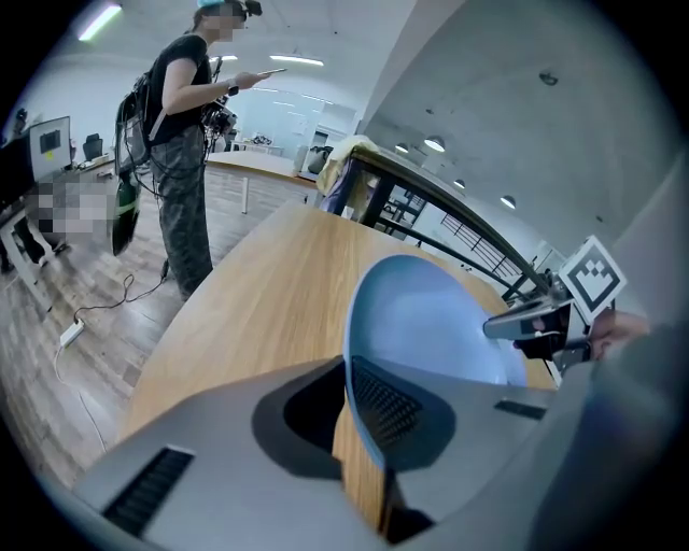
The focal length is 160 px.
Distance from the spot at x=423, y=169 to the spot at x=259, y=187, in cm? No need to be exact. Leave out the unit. 587
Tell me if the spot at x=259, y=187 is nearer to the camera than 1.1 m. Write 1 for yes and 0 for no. 0
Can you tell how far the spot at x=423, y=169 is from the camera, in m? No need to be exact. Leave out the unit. 5.24
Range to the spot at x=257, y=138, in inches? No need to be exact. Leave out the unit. 108
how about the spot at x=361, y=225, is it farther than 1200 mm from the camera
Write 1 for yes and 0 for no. 0
